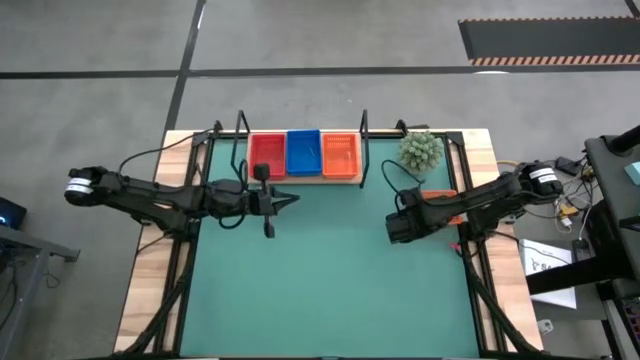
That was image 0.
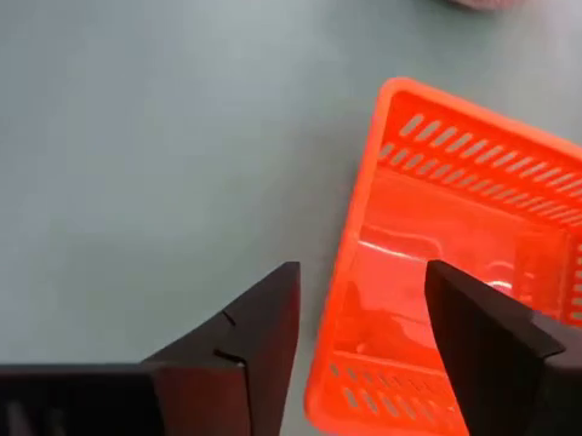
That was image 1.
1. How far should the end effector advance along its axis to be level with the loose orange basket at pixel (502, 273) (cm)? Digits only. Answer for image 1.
6.7
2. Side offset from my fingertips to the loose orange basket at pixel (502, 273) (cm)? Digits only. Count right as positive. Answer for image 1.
6.7
